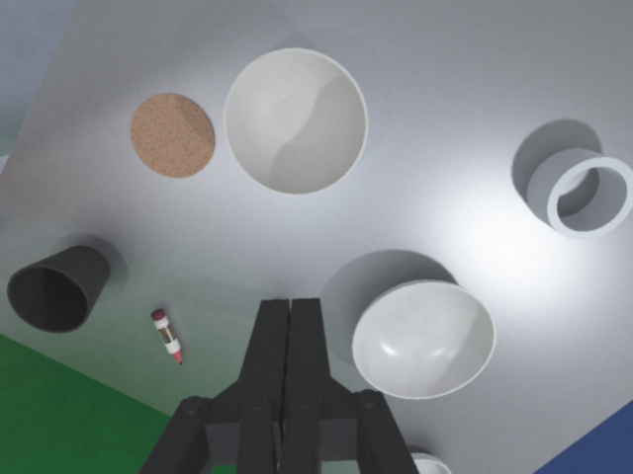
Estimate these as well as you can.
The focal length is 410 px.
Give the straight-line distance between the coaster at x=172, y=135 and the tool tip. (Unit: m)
0.386 meters
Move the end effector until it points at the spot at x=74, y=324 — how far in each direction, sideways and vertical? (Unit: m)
left: 0.273 meters, then down: 0.208 meters
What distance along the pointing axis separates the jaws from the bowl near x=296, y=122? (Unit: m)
0.354 meters
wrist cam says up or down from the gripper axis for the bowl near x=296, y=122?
up
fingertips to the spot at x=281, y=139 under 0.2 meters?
no
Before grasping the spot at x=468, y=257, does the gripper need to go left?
no
